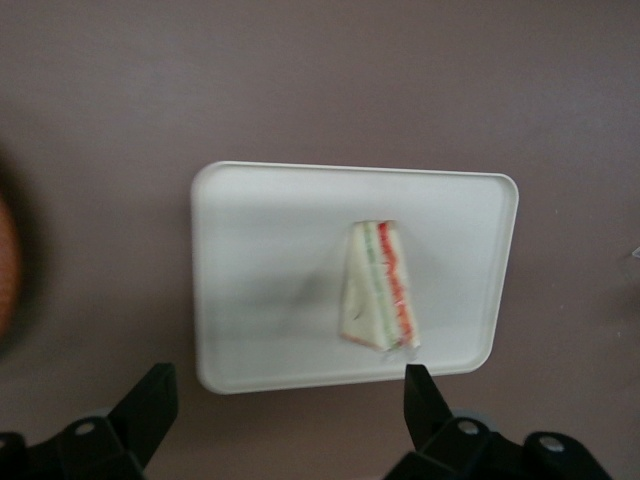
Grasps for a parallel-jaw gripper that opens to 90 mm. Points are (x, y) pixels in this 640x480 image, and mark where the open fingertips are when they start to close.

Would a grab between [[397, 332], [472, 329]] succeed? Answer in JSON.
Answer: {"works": false, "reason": "finger_hits_object"}

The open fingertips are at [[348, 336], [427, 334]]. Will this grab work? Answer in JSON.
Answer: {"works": true}

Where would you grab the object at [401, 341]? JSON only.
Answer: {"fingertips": [[359, 348], [417, 322]]}

